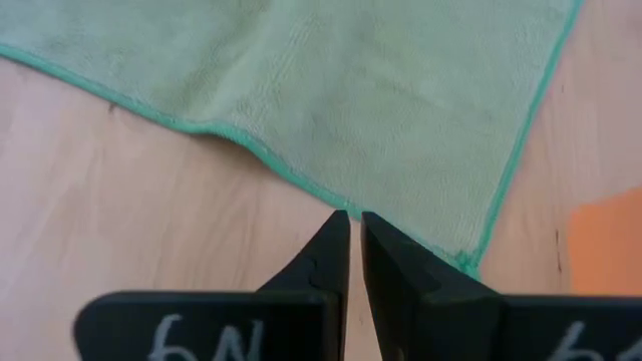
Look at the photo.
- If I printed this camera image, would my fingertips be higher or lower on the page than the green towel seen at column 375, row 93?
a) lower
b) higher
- a
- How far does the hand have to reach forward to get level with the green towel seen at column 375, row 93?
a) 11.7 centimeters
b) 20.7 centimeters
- a
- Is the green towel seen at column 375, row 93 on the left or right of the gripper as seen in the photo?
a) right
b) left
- a
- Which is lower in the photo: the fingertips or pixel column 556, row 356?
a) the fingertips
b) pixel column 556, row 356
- b
